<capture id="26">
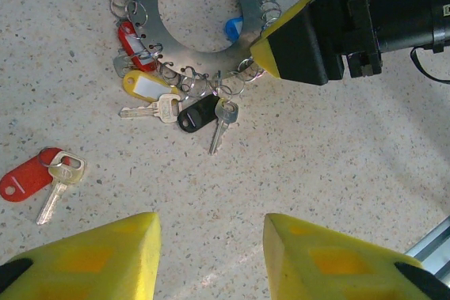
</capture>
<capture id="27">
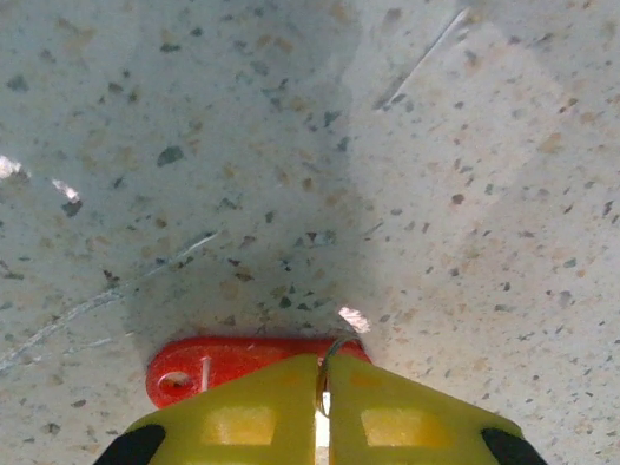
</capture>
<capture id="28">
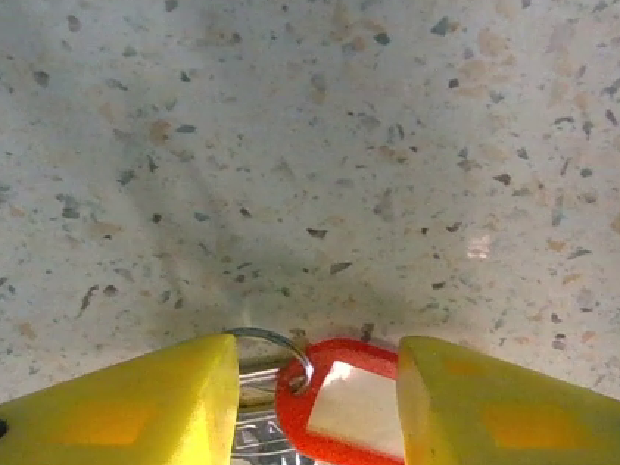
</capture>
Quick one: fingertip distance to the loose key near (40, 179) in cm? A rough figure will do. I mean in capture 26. 18
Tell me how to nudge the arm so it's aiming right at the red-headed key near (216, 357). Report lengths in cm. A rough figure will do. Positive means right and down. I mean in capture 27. [-2, 0]
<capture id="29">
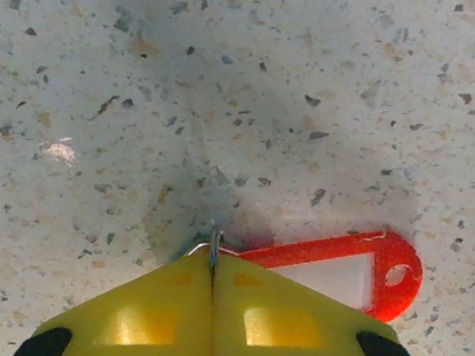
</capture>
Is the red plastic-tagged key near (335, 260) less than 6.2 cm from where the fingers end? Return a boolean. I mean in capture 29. true
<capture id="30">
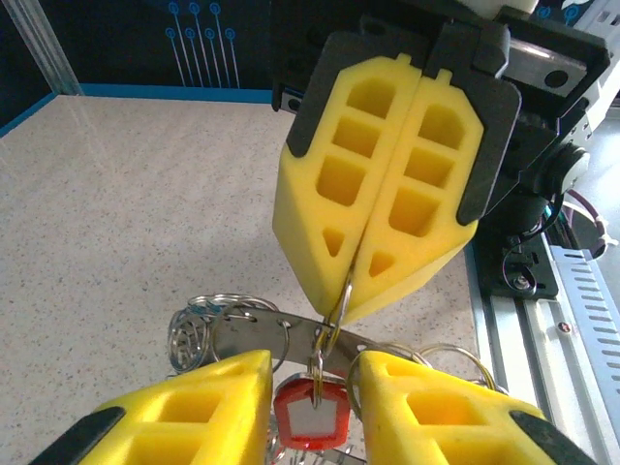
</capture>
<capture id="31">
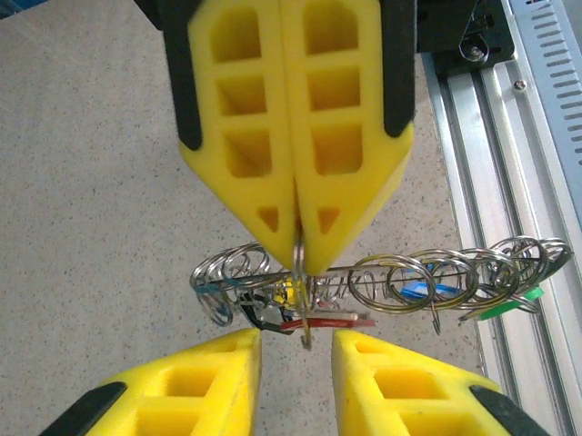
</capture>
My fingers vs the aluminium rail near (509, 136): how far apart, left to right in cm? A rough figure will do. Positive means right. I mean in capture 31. 19
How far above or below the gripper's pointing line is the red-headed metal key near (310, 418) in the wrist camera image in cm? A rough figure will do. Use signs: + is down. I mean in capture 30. 2
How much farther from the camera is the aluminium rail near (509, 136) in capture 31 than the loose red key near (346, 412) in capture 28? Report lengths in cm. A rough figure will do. 21
